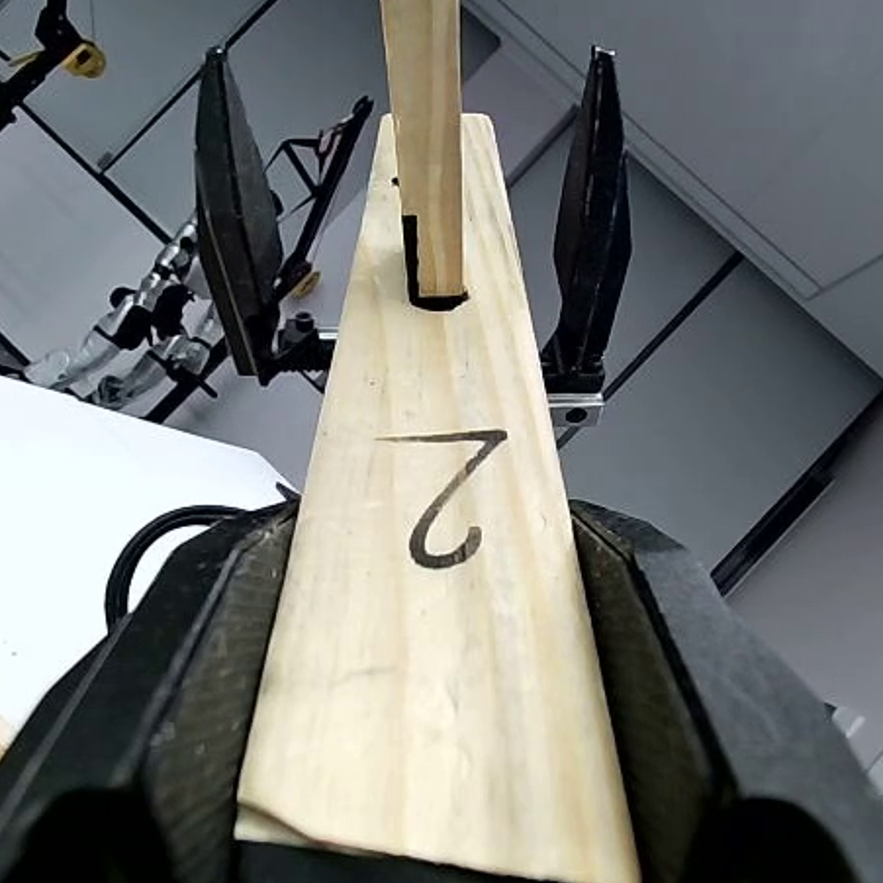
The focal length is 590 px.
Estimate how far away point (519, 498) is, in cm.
9.5
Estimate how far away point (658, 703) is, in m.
0.060
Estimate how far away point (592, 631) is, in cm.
7.9
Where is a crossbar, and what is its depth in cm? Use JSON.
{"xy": [419, 112], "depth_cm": 10.1}
